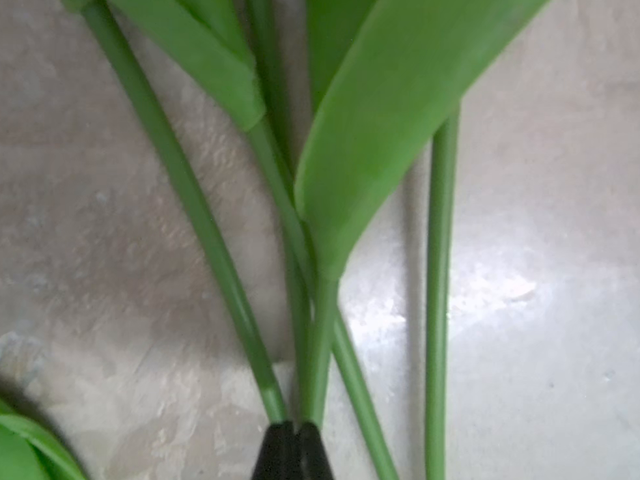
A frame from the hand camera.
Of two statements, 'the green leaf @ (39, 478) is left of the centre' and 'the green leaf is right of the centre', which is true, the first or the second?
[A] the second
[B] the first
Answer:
B
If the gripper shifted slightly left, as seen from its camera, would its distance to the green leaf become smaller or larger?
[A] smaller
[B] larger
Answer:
A
